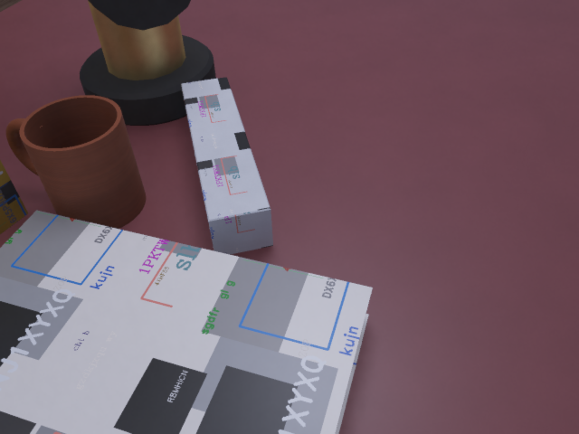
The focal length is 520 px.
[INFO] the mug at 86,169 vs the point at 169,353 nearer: The point at 169,353
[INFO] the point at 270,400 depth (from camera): 26.3 centimeters
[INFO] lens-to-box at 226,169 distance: 38.2 centimeters
